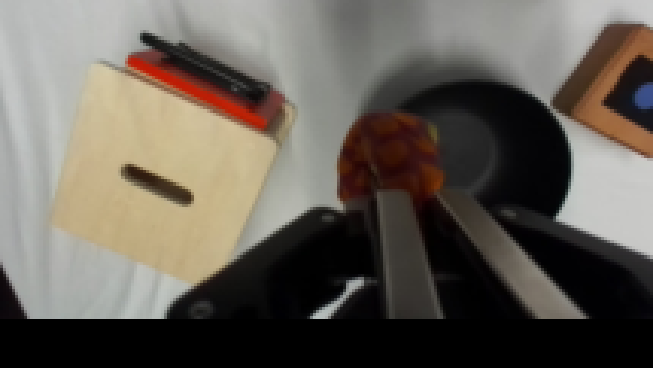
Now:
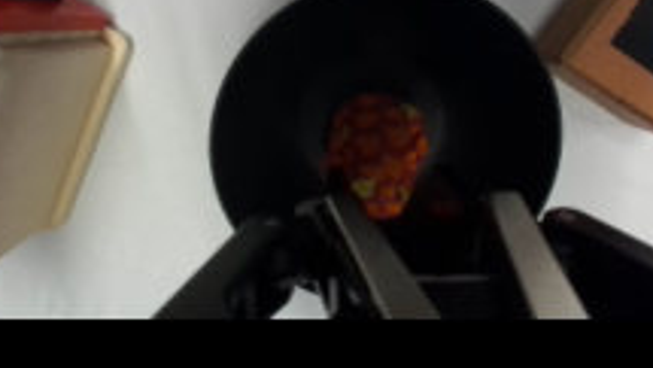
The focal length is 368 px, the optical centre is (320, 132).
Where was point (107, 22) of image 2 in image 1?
[283, 100]
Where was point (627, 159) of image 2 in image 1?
[623, 169]
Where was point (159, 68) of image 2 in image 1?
[312, 124]
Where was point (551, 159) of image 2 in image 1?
[566, 177]
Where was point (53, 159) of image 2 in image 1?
hidden
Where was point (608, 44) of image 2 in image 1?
[601, 104]
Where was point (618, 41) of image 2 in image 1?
[607, 102]
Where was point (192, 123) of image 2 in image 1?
[331, 157]
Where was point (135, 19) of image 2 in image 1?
[298, 96]
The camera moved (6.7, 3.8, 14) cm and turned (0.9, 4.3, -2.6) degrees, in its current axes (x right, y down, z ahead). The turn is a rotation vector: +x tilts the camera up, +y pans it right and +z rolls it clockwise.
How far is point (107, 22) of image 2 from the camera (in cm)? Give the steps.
Same point in image 1: (283, 100)
Lens distortion: small
Without the rotation = (283, 100) rotated by (-0.9, -4.3, 2.6) degrees = (256, 103)
Parallax in x = 256 - 107 = 149 px
Pixels from centre = 256 - 320 = -64 px
Depth = (focal length * move right - pixels from centre * move ahead) / parallax = (368 * 6.7 - (-64) * 14) / 149 = (2465.6 - (-896)) / 149 = 3361.6 / 149 = 22.6 cm
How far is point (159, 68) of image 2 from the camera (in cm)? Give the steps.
Same point in image 1: (312, 124)
Lens distortion: small
Without the rotation = (312, 124) rotated by (-0.9, -4.3, 2.6) degrees = (285, 129)
Parallax in x = 285 - 159 = 126 px
Pixels from centre = 285 - 320 = -35 px
Depth = (focal length * move right - pixels from centre * move ahead) / parallax = (368 * 6.7 - (-35) * 14) / 126 = (2465.6 - (-490)) / 126 = 2955.6 / 126 = 23.5 cm
